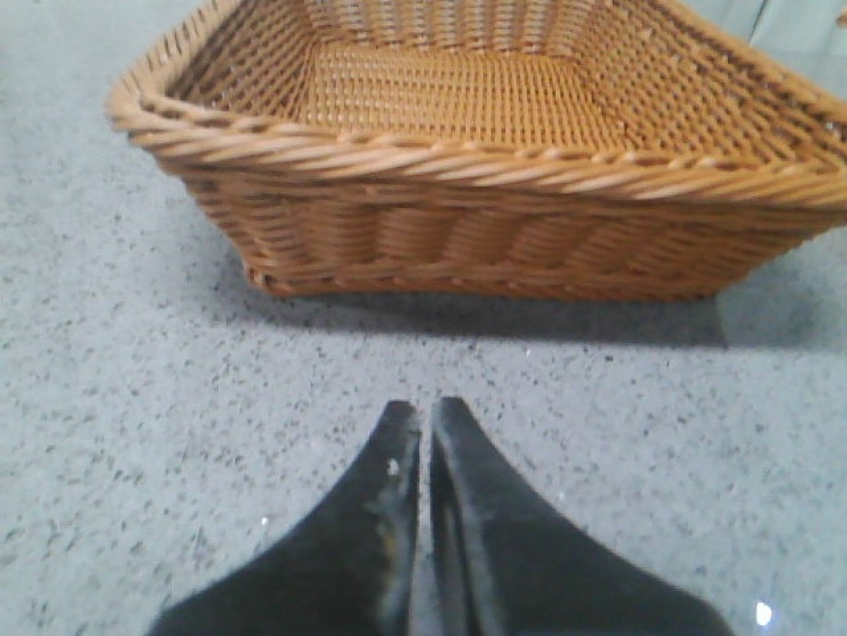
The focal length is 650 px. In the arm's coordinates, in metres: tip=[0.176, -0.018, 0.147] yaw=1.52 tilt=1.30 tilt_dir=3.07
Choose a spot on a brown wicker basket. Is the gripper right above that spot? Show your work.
Brown wicker basket: at (565, 149)
Spot straight below the gripper: (396, 604)
Gap right in the image ≈ 0.037 m
Gap up in the image ≈ 0.099 m
Image right, in the arm's axes = (cos(yaw), sin(yaw)) = (cos(1.52), sin(1.52)) = (0.051, 0.999)
Image up, in the arm's axes = (-sin(yaw), cos(yaw)) = (-0.999, 0.051)
Move = gap right × image right + gap up × image up = 0.037 × (0.051, 0.999) + 0.099 × (-0.999, 0.051) = (-0.097, 0.042) m
Goal = tip + move = (0.176, -0.018) + (-0.097, 0.042) = (0.079, 0.024) m
Distance to move = √((-0.097)² + 0.042²) = 0.106 m
Lined up (within 0.02 m)? 0.106 ≥ 0.02, so no
